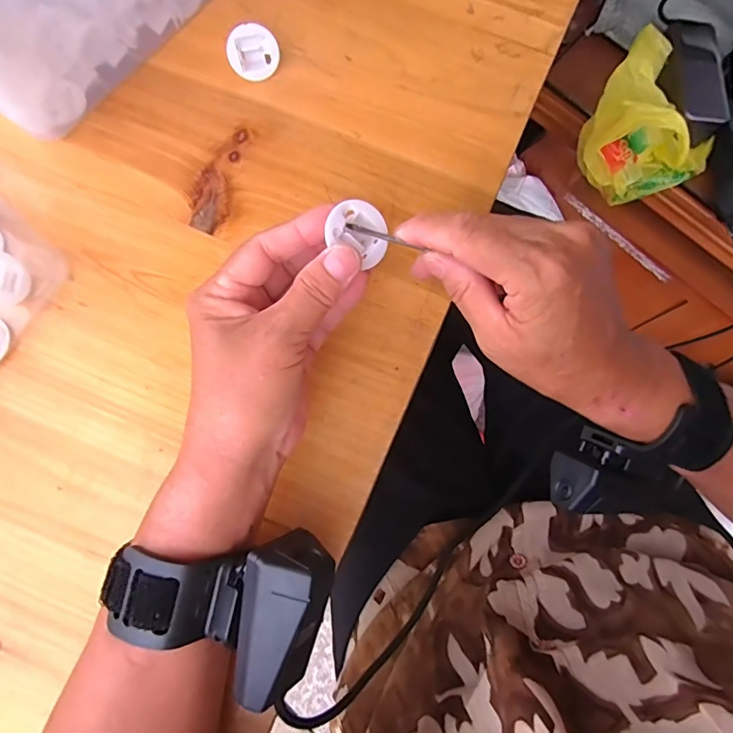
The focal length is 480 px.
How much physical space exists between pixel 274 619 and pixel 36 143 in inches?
13.22

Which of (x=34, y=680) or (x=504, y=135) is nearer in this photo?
(x=34, y=680)

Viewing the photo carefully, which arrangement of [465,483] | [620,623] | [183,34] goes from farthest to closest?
[465,483] > [183,34] > [620,623]

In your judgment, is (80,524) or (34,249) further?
(34,249)

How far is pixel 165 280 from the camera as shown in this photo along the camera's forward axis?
30.0cm

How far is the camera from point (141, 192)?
0.31 m

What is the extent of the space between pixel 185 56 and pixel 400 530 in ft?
1.33

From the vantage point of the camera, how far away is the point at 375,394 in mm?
288

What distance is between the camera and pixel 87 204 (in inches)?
12.14

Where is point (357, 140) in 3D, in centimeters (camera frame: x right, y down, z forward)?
(-0.6, -15.1, 31.9)

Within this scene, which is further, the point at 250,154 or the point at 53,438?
the point at 250,154

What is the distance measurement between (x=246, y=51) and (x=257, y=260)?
0.18 metres

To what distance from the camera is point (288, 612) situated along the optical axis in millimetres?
193

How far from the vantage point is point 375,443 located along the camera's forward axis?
0.28 metres

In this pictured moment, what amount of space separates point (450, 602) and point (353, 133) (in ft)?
1.09

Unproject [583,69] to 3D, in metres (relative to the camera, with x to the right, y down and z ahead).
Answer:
(0.278, -0.381, 0.609)

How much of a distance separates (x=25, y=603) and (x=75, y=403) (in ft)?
0.37

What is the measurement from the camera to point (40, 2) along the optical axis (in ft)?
0.83

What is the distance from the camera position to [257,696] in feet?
0.66

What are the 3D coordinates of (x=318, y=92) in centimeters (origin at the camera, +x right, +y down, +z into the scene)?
(-3.3, -18.7, 32.5)

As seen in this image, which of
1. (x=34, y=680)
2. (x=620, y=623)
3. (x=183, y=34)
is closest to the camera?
(x=34, y=680)

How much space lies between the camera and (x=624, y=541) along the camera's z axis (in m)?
0.37

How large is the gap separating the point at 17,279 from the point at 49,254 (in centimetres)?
2.3
